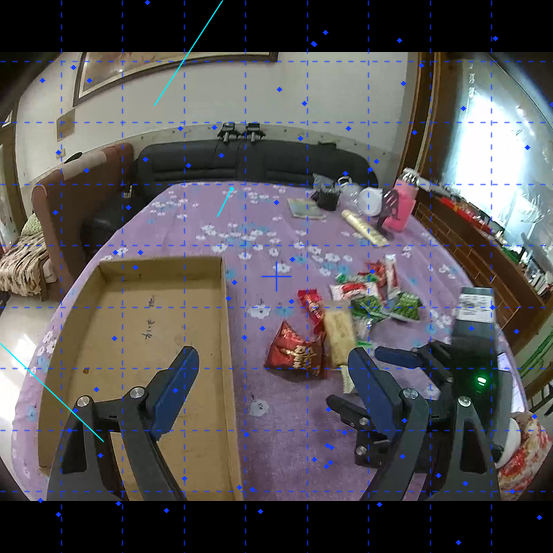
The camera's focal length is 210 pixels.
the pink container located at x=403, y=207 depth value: 45.4 centimetres
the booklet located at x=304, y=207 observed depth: 51.4 centimetres
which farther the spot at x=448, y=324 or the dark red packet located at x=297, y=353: The spot at x=448, y=324
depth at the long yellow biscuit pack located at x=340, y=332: 23.0 centimetres
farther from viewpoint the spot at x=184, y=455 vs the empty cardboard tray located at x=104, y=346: The empty cardboard tray located at x=104, y=346
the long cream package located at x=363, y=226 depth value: 45.5 centimetres
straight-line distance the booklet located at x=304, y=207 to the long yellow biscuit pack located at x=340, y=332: 38.5 centimetres
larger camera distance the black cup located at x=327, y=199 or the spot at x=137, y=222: The black cup located at x=327, y=199
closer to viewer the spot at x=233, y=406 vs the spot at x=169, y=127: The spot at x=233, y=406
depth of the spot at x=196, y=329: 22.8 centimetres
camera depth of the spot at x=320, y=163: 127.5 centimetres
